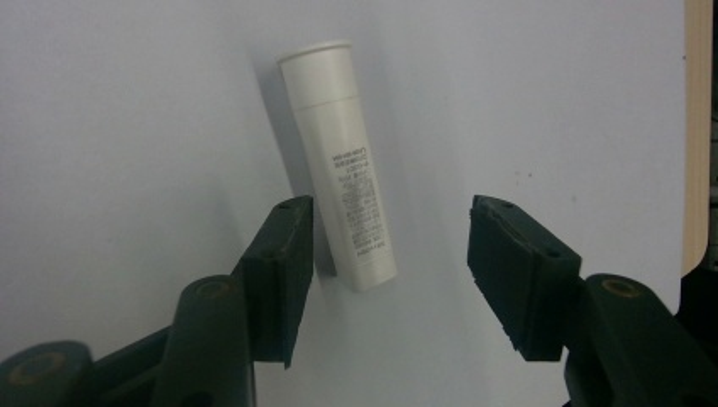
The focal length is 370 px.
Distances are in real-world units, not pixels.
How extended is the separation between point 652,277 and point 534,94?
17.7 centimetres

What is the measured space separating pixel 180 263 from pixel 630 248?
0.27 m

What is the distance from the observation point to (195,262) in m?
0.13

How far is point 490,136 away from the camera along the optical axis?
181 millimetres

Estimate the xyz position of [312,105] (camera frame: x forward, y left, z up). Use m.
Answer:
(0.119, 0.015, 0.031)

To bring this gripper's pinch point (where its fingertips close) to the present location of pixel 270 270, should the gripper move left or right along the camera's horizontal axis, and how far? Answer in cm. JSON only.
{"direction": "left", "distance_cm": 2.6}

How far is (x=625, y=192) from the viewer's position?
23.4 cm

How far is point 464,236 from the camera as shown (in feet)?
0.60

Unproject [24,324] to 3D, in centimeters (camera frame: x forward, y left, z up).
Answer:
(11.2, 10.2, -3.7)

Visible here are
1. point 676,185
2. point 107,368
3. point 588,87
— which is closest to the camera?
point 107,368

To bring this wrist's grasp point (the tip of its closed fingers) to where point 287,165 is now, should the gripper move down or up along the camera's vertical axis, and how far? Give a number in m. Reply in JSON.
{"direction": "up", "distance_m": 0.021}

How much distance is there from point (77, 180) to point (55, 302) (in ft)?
0.13

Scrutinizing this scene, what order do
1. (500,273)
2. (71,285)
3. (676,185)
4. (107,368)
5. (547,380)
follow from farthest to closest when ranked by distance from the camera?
1. (676,185)
2. (547,380)
3. (71,285)
4. (500,273)
5. (107,368)

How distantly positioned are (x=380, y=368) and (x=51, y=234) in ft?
0.45

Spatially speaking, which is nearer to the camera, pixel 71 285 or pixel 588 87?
pixel 71 285

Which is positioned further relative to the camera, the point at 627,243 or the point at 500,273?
the point at 627,243

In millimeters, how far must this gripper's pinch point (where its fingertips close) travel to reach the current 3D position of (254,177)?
55

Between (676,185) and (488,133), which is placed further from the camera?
(676,185)

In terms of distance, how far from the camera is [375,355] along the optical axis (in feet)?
0.56

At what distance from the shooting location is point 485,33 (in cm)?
17.1

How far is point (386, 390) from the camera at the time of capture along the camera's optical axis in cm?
17.5

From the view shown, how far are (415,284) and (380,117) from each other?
0.257 feet

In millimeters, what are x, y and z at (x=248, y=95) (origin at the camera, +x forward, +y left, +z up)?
(131, 39, 38)

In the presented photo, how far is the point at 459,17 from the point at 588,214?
0.14 metres

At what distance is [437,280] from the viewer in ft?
0.59

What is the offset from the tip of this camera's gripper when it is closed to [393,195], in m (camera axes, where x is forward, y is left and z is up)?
(0.050, -0.007, 0.010)

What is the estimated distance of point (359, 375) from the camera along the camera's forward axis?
6.58 inches
